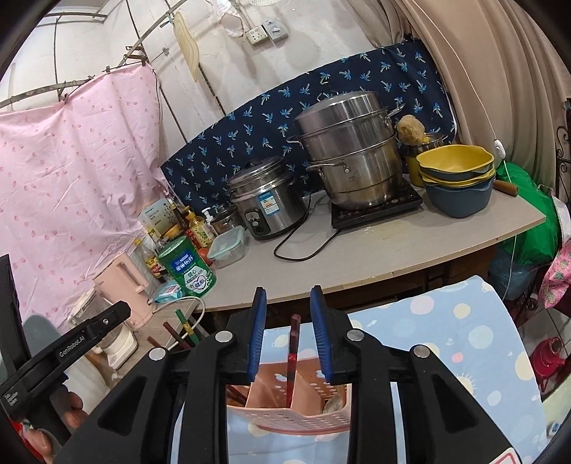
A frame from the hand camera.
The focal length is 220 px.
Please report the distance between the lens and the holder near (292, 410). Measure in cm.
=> Roughly 17.9 cm.
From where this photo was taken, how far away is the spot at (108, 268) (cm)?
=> The spot at (108, 268) sits about 55.1 cm away.
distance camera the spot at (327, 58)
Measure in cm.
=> The spot at (327, 58) sits about 74.7 cm away.
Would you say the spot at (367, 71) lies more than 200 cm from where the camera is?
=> no
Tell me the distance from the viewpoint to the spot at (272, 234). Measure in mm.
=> Around 802 mm.
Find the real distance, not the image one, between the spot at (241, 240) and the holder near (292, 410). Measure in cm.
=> About 66.3 cm.
